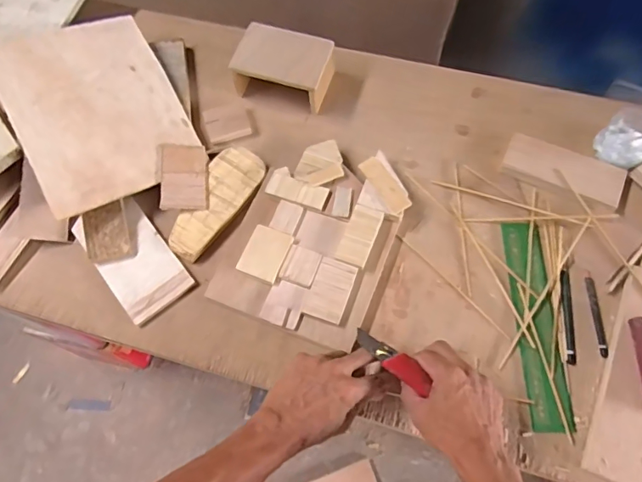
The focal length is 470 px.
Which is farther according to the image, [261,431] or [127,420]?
[127,420]

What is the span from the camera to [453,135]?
0.671m

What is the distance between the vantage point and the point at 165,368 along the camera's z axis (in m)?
1.319

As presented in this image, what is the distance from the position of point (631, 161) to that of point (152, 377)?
1.214 meters

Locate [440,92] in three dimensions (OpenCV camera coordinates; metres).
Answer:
(0.177, -0.221, 0.701)

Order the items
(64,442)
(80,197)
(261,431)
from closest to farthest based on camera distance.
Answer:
(261,431) < (80,197) < (64,442)

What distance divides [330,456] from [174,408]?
1.434 feet

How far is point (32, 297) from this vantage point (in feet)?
1.988

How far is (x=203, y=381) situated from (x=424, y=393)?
0.936 m

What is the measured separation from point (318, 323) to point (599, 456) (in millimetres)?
330

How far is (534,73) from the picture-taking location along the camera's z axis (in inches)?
40.15

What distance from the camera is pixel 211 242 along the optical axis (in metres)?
0.618

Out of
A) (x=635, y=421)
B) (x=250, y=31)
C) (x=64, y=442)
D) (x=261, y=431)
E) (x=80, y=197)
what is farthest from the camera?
(x=64, y=442)

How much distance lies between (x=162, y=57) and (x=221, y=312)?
40.5cm

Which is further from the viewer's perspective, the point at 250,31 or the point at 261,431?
the point at 250,31

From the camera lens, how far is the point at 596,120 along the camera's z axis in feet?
2.187

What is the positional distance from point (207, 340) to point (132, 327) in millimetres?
94

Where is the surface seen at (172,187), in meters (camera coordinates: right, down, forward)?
(-0.196, -0.070, 0.626)

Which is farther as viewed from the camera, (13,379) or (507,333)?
(13,379)

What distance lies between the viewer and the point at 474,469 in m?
0.422

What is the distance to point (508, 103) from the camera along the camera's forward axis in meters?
0.691

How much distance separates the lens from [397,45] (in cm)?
99.4

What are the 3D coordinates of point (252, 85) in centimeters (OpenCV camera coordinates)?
(-10.2, -23.2, 70.4)
